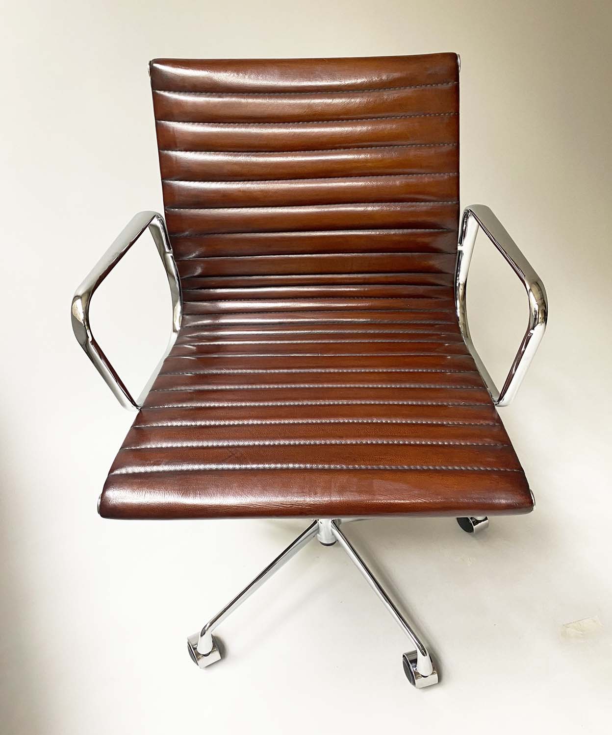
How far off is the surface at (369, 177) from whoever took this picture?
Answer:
1.70 metres.
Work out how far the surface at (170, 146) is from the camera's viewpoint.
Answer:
1.69 metres.
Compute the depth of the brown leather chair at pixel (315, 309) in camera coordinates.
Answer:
1.77 metres.
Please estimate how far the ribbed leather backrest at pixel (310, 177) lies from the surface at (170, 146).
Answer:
0.21 metres.
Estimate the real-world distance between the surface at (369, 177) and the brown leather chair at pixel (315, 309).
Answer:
0.22 metres.
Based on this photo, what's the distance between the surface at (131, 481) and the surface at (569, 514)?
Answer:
0.82 metres.
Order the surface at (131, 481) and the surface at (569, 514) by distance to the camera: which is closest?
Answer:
The surface at (131, 481).
